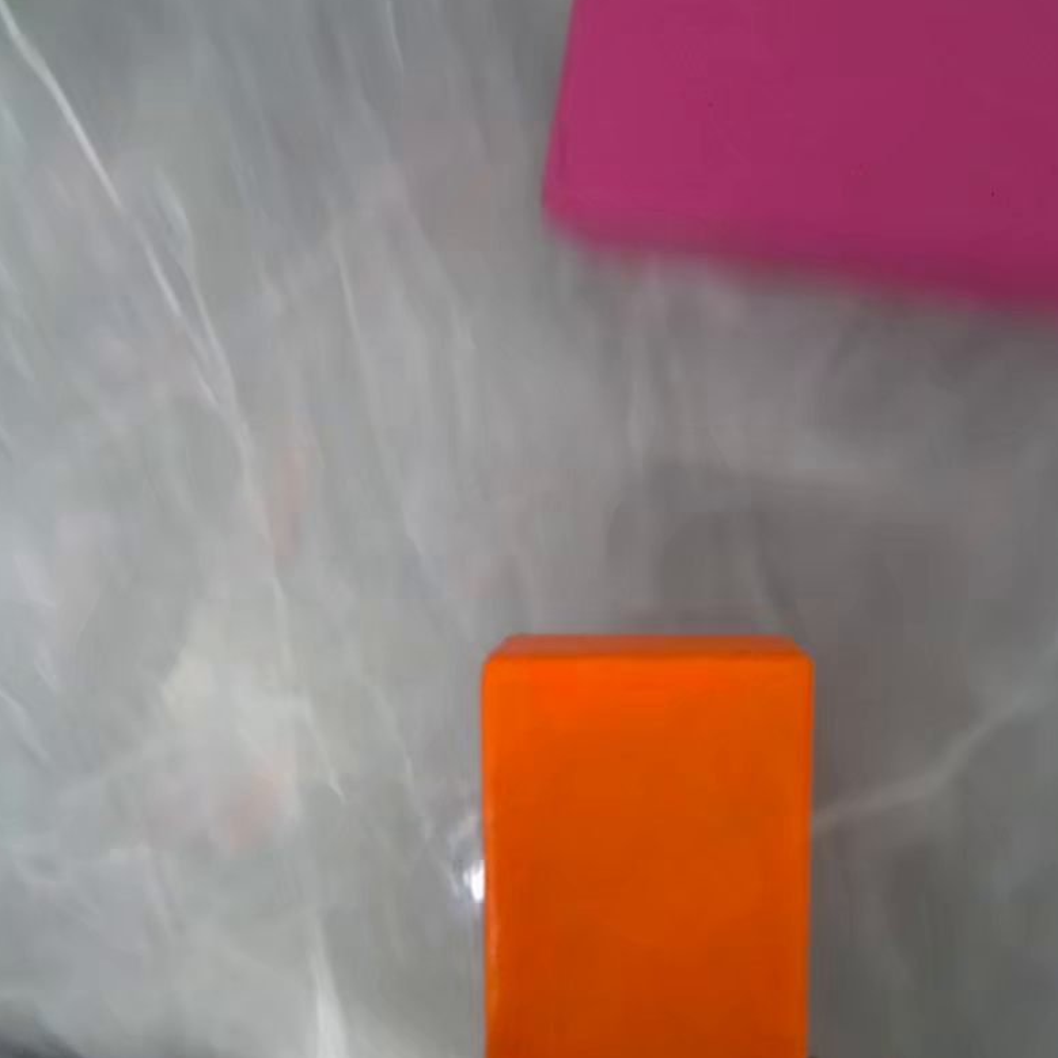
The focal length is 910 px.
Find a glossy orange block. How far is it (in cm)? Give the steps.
Location: (644, 736)
Edges: (488, 1042), (806, 1042)
Span in pixels = 806 - 488 = 318 px
Actual span ≈ 2.7 cm
Distance = focal length × actual span / span in pixels = 910 × 2.7 / 318 = 7.7 cm
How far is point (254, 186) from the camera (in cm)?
12.3
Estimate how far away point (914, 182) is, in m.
0.088
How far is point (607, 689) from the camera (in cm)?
7.7
